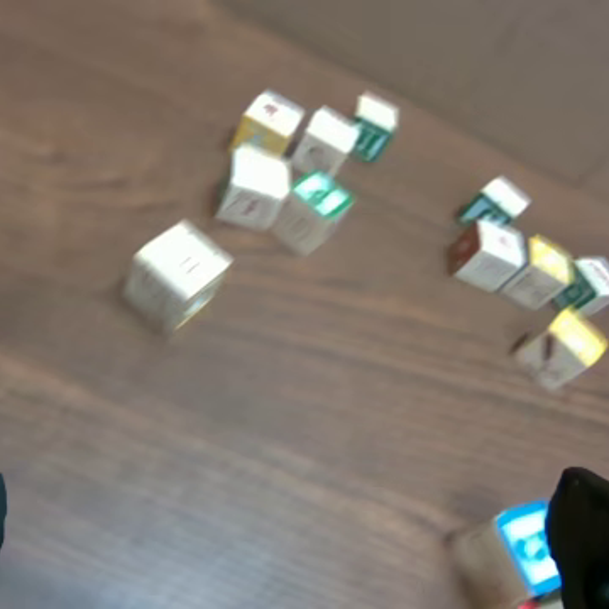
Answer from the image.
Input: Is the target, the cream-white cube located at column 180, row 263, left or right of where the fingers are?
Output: left
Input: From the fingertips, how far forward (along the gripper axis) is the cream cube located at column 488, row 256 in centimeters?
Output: 24.8 cm
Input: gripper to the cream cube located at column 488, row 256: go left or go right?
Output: right
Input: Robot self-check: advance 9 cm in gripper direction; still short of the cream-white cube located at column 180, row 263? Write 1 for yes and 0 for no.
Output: 1
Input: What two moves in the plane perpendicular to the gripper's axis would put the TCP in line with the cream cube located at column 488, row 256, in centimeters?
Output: right: 14.4 cm, down: 4.9 cm
